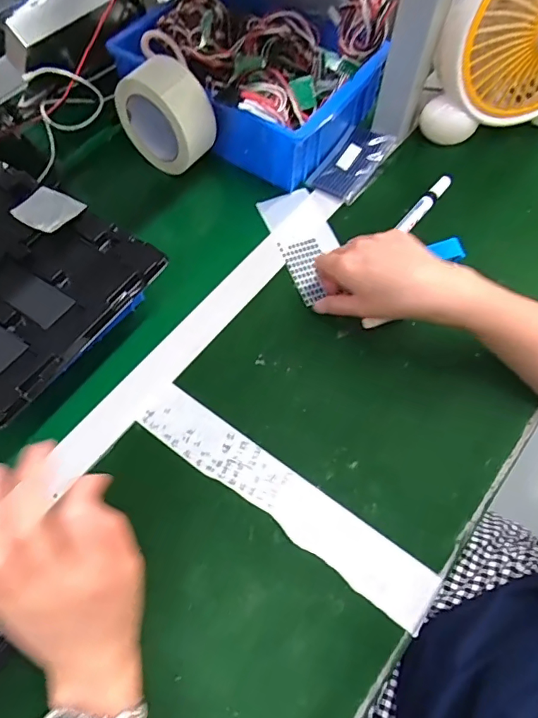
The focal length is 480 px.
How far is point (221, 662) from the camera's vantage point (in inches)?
13.78

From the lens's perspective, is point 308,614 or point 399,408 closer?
point 308,614

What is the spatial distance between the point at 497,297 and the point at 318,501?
234mm

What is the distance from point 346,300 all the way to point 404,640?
11.71 inches

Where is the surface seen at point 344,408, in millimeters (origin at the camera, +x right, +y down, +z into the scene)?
(72, 49, 466)

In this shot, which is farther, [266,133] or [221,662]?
[266,133]

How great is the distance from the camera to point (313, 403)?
1.534 feet

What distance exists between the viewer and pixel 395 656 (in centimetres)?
35.9

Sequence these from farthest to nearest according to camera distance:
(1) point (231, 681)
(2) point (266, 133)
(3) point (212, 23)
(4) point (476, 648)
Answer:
(3) point (212, 23) → (2) point (266, 133) → (4) point (476, 648) → (1) point (231, 681)

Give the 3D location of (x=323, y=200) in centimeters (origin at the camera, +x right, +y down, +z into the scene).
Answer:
(6.3, -18.6, 58.9)

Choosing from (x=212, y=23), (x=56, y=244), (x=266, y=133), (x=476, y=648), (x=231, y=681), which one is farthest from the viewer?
(x=212, y=23)

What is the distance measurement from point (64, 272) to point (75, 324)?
62mm

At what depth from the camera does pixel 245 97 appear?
1.767ft

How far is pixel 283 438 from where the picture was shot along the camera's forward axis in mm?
446

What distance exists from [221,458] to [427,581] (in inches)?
7.92

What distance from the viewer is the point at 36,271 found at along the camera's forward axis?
0.455m

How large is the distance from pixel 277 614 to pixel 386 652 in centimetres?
8.8

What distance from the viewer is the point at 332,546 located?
1.307 feet

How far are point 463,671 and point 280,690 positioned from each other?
156 millimetres

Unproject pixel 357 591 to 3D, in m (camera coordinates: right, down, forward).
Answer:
(0.071, 0.190, 0.382)

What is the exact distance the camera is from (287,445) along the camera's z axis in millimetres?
443

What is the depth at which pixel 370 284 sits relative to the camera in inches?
17.35

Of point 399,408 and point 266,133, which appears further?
point 266,133
